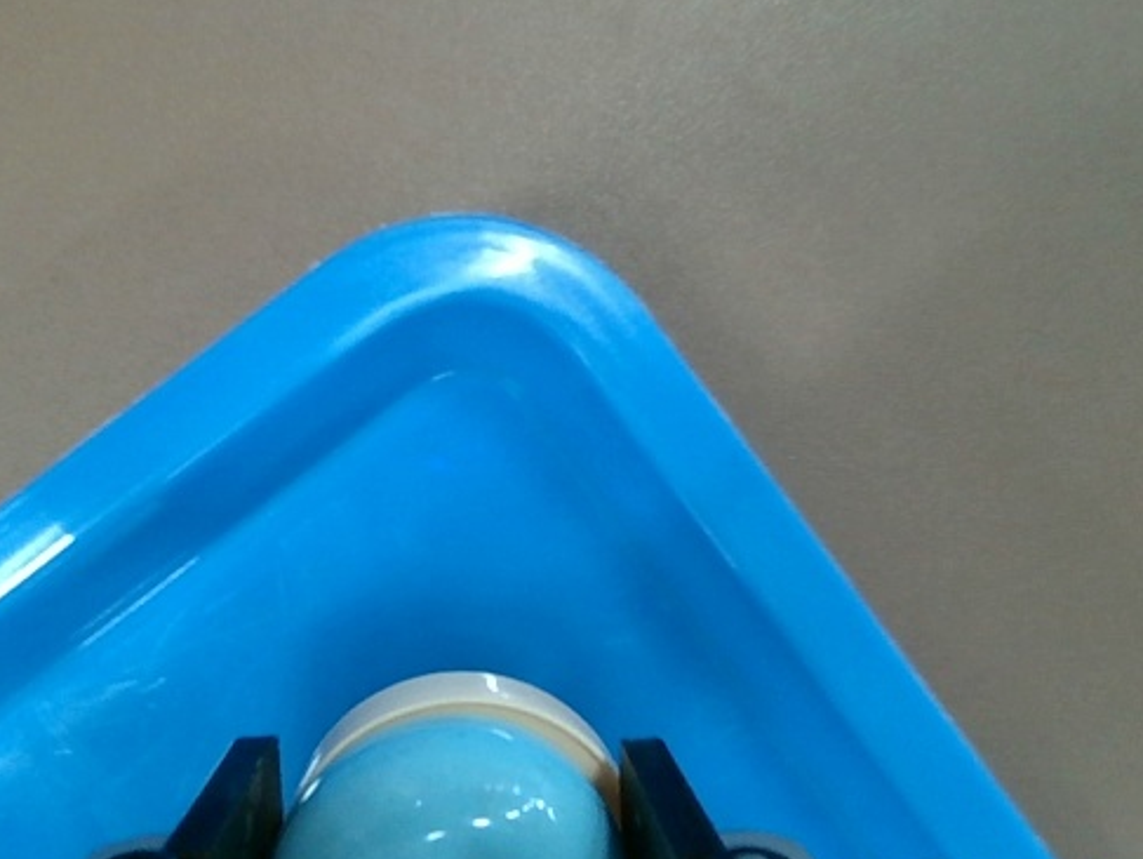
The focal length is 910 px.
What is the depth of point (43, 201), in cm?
17.7
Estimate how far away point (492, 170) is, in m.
0.18
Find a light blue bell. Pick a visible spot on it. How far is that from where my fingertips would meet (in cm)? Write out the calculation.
Where the fingertips would meet: at (450, 773), depth ≈ 16.4 cm
Light blue bell: at (450, 850), depth ≈ 12.3 cm
Ahead = object depth - fingertip depth = 12.3 - 16.4 = -4.1 cm
Right of the fingertips ≈ 0.3 cm
Down from the fingertips ≈ -0.4 cm
Distance = √(ahead² + right² + down²) = √((-4.1)² + 0.3² + (-0.4)²) = 4.1 cm
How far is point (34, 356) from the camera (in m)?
0.18
